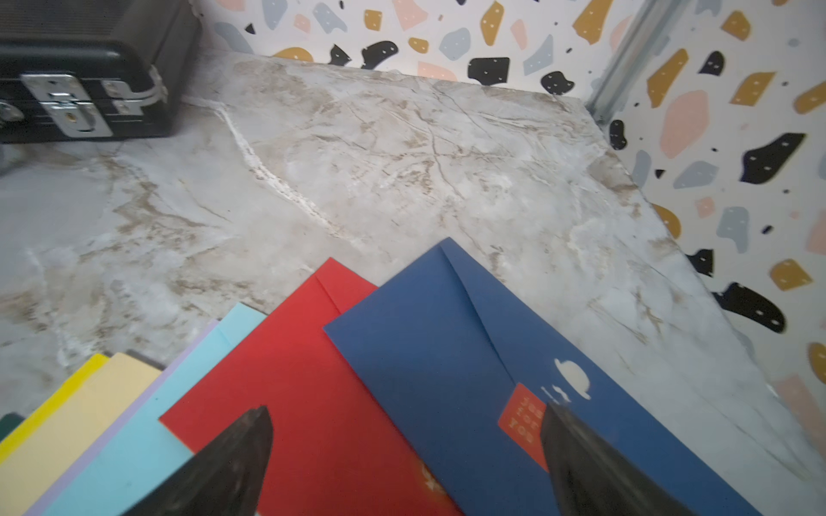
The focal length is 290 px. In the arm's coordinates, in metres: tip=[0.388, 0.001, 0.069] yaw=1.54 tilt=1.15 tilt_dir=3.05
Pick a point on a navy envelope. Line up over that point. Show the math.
Navy envelope: pixel (446, 339)
Going straight down, the gripper lands at: (394, 447)
Error right in the picture ≈ 0.029 m
Error up in the picture ≈ 0.052 m
Picture right, in the arm's axes = (cos(yaw), sin(yaw)) = (cos(1.54), sin(1.54)) = (0.031, 1.000)
Picture up, in the arm's axes = (-sin(yaw), cos(yaw)) = (-1.000, 0.031)
Move = error right × picture right + error up × picture up = 0.029 × (0.031, 1.000) + 0.052 × (-1.000, 0.031) = (-0.051, 0.031) m
Target = tip + move = (0.388, 0.001) + (-0.051, 0.031) = (0.337, 0.032) m
Length of the move = √((-0.051)² + 0.031²) = 0.060 m
Lined up already (within 0.02 m)? 0.060 ≥ 0.02, so no
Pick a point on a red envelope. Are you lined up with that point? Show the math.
Red envelope: pixel (303, 380)
Going straight down, the gripper lands at: (394, 447)
Error right in the picture ≈ -0.048 m
Error up in the picture ≈ 0.027 m
Picture right, in the arm's axes = (cos(yaw), sin(yaw)) = (cos(1.54), sin(1.54)) = (0.031, 1.000)
Picture up, in the arm's axes = (-sin(yaw), cos(yaw)) = (-1.000, 0.031)
Move = error right × picture right + error up × picture up = -0.048 × (0.031, 1.000) + 0.027 × (-1.000, 0.031) = (-0.028, -0.047) m
Target = tip + move = (0.388, 0.001) + (-0.028, -0.047) = (0.360, -0.046) m
Length of the move = √((-0.028)² + (-0.047)²) = 0.055 m
Lined up (within 0.02 m)? 0.055 ≥ 0.02, so no
